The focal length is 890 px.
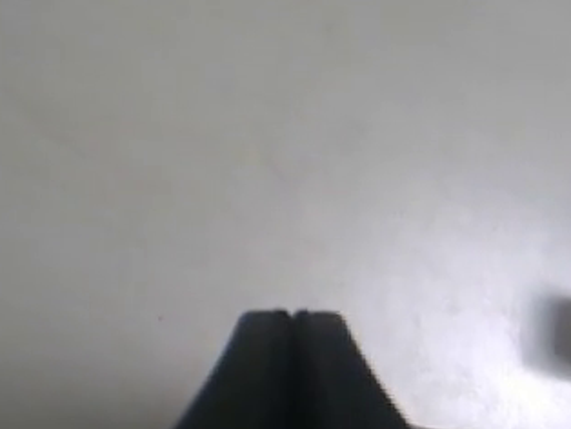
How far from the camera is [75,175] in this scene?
0.790ft

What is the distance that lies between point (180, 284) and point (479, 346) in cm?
16.7

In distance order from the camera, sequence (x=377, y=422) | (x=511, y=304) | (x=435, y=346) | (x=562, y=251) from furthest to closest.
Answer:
(x=562, y=251) → (x=511, y=304) → (x=435, y=346) → (x=377, y=422)

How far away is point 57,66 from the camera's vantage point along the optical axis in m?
0.24

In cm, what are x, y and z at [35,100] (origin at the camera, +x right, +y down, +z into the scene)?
(-6.5, -3.0, 23.2)

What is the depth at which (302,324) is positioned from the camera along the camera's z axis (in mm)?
112

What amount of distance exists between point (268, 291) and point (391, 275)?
6.7cm

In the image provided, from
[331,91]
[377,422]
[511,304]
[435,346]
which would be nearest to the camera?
[377,422]

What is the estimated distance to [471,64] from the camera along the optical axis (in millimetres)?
387

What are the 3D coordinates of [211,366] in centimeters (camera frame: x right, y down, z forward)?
(-2.2, 4.6, 27.6)

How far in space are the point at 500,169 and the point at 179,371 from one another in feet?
0.65

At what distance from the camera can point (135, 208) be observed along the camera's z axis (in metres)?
0.26

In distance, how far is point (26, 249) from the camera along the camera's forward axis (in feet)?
0.76

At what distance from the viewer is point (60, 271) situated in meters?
0.24

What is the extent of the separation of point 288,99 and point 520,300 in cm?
17.2

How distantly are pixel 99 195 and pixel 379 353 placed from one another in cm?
13.6

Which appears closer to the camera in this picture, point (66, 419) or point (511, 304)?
point (66, 419)

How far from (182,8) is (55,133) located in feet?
0.20

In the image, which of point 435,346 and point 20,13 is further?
point 435,346

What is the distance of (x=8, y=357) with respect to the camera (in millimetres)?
227

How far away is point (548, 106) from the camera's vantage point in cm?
43.7

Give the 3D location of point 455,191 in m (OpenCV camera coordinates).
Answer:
(0.071, -0.010, 0.375)
